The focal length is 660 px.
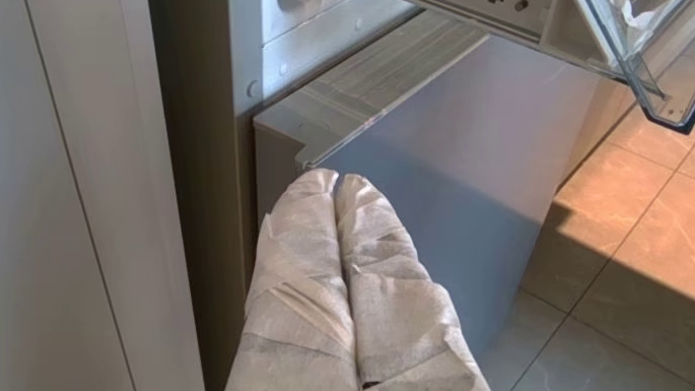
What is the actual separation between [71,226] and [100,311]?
0.078 m

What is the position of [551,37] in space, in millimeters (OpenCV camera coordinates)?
(98, -77, 344)

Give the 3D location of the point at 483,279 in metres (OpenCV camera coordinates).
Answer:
(0.174, 0.110, 0.900)

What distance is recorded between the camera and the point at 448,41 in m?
0.495

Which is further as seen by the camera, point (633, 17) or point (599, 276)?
point (599, 276)

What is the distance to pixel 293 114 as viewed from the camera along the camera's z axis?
41.0cm

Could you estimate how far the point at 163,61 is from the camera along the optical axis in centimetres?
39.1

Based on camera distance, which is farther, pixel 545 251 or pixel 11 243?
pixel 545 251

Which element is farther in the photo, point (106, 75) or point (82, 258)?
point (82, 258)

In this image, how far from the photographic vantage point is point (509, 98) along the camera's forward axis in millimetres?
622

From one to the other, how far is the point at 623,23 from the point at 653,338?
3.687 ft

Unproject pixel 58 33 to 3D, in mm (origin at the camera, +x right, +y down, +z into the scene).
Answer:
(-131, -74, 293)

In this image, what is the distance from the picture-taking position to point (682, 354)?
1.283 m

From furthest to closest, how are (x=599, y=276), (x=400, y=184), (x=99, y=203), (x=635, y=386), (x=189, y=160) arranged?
(x=599, y=276) > (x=635, y=386) > (x=400, y=184) > (x=189, y=160) > (x=99, y=203)

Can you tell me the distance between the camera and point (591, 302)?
1.350 meters

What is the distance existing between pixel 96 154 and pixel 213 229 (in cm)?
13.8

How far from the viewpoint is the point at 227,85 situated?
390 mm

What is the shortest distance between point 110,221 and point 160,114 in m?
0.070

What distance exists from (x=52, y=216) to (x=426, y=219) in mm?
337

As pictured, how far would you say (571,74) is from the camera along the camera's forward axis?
76.8 centimetres

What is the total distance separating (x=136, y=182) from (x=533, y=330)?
1.049 m

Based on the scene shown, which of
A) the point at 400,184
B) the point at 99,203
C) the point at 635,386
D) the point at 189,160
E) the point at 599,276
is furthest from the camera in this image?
the point at 599,276

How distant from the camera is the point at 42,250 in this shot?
343 mm
